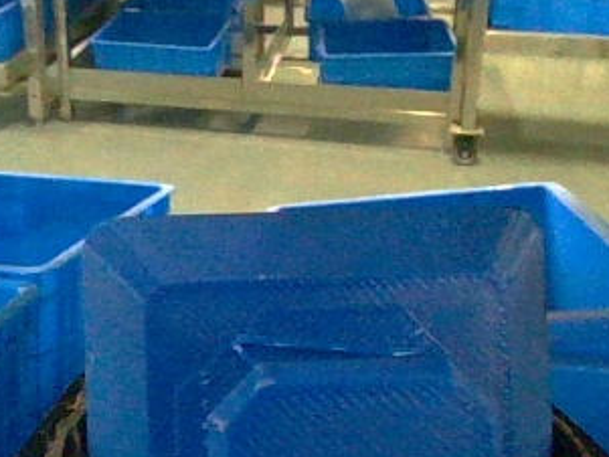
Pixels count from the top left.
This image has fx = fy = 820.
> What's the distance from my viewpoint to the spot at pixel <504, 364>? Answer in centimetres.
7.3 cm.
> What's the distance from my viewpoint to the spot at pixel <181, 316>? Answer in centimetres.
6.9 cm.
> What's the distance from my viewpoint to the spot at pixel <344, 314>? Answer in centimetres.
7.0 cm.
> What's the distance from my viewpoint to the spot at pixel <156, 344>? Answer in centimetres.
6.9 cm.
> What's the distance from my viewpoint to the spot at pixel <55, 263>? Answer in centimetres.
68.6 cm.
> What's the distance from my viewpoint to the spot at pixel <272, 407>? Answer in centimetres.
6.8 cm.
